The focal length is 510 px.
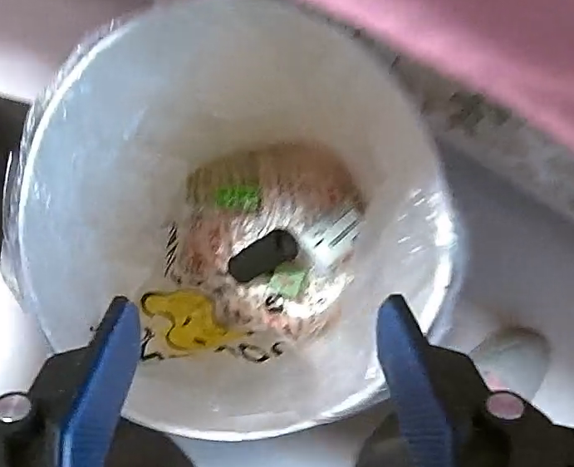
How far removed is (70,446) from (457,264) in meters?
0.211

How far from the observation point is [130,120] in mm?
332

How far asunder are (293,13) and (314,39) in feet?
0.068

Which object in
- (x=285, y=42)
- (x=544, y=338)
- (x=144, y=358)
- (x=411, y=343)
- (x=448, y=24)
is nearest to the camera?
(x=411, y=343)

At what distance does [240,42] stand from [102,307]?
197 millimetres

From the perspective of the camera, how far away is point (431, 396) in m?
0.085

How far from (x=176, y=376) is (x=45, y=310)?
92mm

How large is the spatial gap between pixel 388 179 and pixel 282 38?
11.0 cm

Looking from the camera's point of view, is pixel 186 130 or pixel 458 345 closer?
pixel 186 130

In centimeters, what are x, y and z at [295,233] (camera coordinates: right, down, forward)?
(0.8, 0.0, 48.7)

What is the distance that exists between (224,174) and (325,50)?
25.4 centimetres

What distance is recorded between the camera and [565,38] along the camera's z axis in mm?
113

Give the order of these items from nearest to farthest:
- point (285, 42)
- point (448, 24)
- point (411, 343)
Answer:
point (411, 343) → point (448, 24) → point (285, 42)

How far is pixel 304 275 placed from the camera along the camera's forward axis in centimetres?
50.6

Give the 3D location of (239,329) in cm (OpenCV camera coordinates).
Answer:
(-4.2, 8.8, 45.9)

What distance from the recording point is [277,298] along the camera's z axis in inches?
19.98

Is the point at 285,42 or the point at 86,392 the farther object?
the point at 285,42

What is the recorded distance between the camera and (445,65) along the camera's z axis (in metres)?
0.154

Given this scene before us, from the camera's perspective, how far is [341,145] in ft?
1.466

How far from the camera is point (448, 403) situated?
81 millimetres

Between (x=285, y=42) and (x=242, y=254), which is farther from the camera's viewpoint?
(x=242, y=254)

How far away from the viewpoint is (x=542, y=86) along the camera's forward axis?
134 mm

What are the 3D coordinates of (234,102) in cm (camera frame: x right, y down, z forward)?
(-4.1, -10.3, 39.4)
